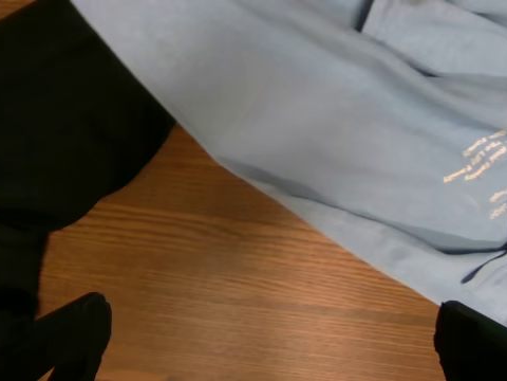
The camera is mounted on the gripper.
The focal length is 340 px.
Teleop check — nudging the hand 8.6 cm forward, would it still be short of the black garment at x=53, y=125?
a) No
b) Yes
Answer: b)
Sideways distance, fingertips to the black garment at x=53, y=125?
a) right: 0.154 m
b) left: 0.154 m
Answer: b)
